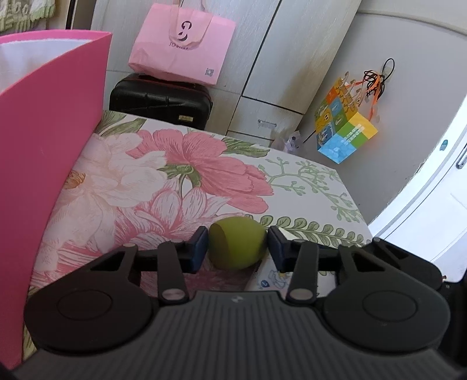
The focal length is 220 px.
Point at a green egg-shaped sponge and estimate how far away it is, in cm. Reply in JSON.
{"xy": [236, 245], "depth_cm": 13.1}
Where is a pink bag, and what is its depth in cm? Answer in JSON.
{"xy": [181, 44], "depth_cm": 60.5}
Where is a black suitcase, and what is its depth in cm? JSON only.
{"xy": [160, 99], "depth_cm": 63.6}
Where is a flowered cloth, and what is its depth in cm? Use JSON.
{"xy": [306, 181], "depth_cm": 29.5}
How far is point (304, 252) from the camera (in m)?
0.092
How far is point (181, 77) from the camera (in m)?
0.653
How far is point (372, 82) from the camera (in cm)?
56.8
